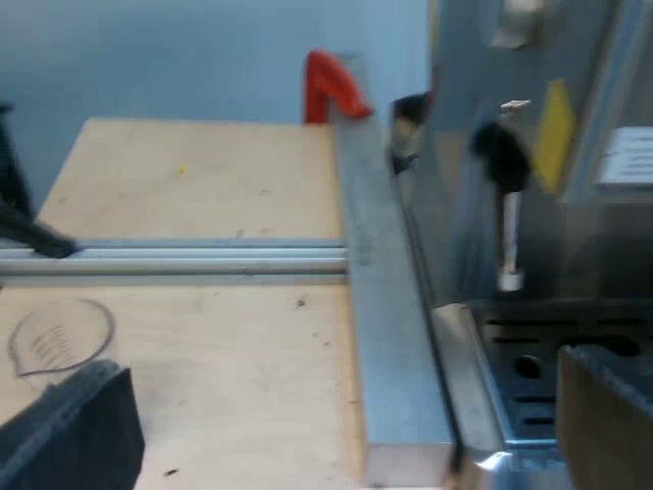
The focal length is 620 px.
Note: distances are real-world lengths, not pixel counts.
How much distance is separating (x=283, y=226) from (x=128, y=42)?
595mm

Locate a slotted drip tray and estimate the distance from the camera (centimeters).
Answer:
[531,368], 40.1 centimeters

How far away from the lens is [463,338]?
417 mm

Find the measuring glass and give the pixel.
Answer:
[59,337]

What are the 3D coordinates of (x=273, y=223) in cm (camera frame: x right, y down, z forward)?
(-5.7, -3.5, 58.4)

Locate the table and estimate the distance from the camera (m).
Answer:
(204,184), 0.625 m

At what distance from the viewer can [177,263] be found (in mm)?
501

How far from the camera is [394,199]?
0.54 meters

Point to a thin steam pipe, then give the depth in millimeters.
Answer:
(507, 235), 397 millimeters

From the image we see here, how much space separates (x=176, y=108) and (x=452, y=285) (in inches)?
30.89

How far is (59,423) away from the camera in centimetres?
8.9

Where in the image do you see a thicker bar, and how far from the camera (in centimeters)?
[383, 306], 44.0 centimeters

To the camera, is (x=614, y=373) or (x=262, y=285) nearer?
(x=614, y=373)

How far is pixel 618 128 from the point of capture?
0.740ft

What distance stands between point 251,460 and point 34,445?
33.6cm

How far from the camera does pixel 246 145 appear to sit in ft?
2.24

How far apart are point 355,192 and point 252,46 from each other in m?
0.59

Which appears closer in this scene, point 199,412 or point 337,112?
point 199,412

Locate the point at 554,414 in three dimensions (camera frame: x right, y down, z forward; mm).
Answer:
(131, 92, 371)

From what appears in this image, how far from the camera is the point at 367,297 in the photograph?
1.464 feet

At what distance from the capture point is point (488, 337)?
41.5 centimetres

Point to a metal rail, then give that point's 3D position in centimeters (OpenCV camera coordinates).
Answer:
(204, 255), at (-10.6, -0.4, 50.6)

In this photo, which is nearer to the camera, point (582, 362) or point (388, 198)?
point (582, 362)
